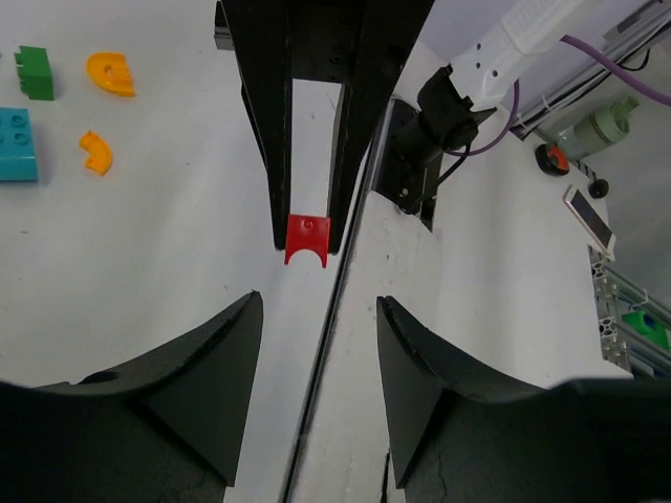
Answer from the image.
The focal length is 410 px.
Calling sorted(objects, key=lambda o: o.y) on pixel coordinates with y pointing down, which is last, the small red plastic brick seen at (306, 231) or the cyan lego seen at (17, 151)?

The small red plastic brick

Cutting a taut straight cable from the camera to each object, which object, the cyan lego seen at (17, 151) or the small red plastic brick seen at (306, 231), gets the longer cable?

The cyan lego

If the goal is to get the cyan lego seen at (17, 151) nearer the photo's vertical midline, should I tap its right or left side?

Left

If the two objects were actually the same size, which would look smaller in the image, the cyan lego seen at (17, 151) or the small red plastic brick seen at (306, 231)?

The cyan lego

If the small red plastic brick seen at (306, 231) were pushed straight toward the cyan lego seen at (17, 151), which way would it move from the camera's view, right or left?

Left

